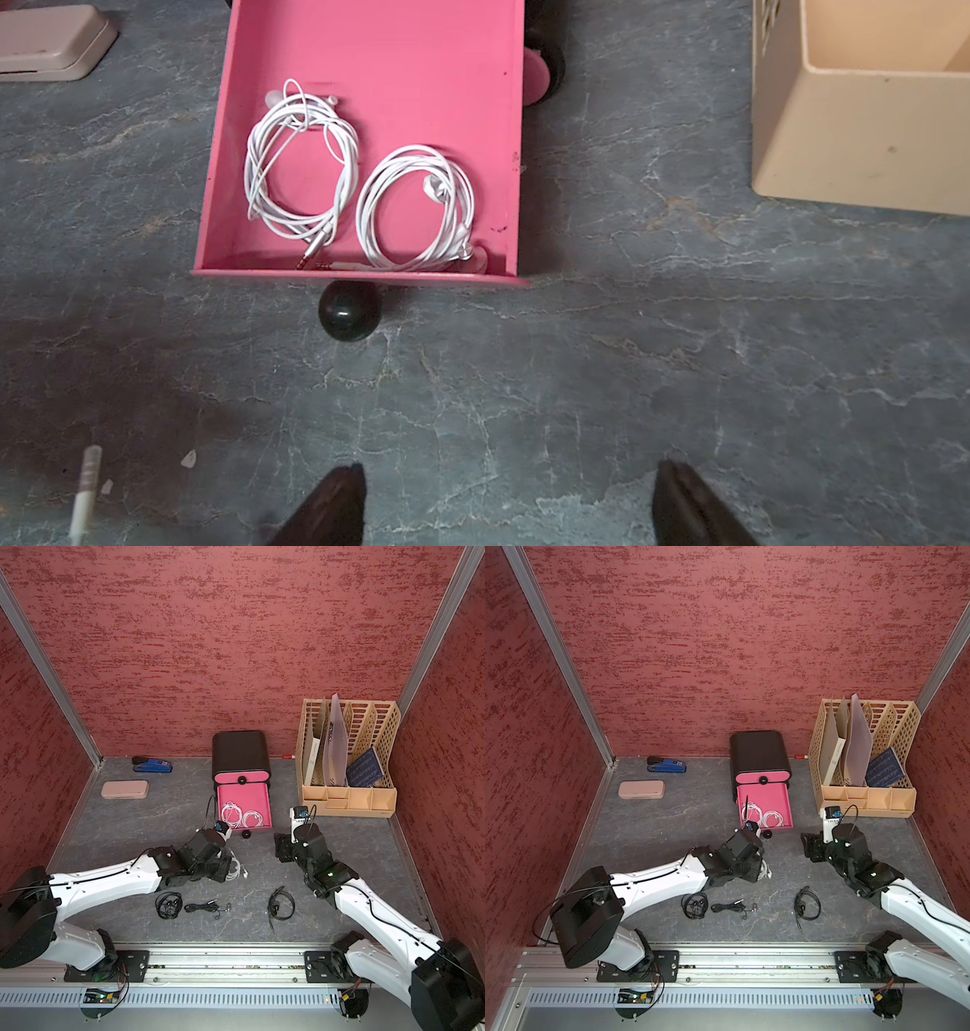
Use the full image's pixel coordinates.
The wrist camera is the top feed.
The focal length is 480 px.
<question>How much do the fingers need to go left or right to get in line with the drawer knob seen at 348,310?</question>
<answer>7.4 cm left</answer>
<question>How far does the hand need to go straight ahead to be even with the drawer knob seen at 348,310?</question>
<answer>12.3 cm</answer>
